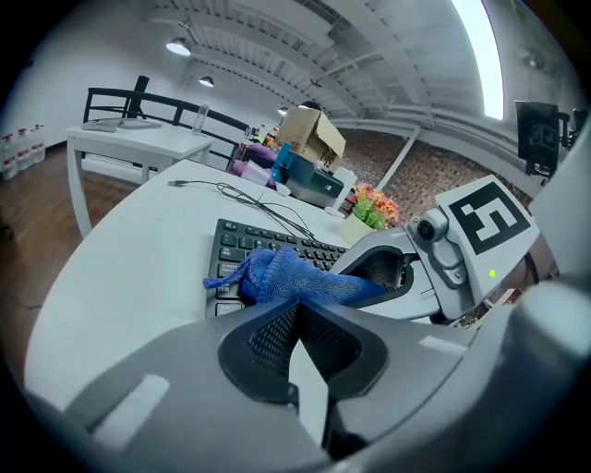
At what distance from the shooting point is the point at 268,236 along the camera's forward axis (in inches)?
7.08

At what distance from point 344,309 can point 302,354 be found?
2.87 inches

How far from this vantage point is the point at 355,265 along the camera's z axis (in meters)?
0.135

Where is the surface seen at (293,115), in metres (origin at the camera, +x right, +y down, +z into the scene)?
(-0.027, -0.793, 0.768)

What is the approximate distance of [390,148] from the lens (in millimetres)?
2112

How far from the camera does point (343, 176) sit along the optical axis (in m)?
0.712

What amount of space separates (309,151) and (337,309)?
93.3 centimetres

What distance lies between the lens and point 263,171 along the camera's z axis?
432 mm

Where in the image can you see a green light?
[491,273]

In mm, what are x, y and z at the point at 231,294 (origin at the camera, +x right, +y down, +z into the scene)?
(-56, 52, 106)

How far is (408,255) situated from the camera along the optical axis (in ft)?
0.367

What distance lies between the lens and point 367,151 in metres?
2.535

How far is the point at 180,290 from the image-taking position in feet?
0.318

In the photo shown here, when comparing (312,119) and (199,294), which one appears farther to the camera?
(312,119)

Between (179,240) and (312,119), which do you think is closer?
(179,240)

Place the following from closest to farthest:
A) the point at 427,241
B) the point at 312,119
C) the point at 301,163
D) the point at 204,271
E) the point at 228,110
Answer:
the point at 427,241 < the point at 204,271 < the point at 301,163 < the point at 312,119 < the point at 228,110

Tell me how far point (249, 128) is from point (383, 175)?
230.3cm

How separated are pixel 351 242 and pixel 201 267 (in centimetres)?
39.7
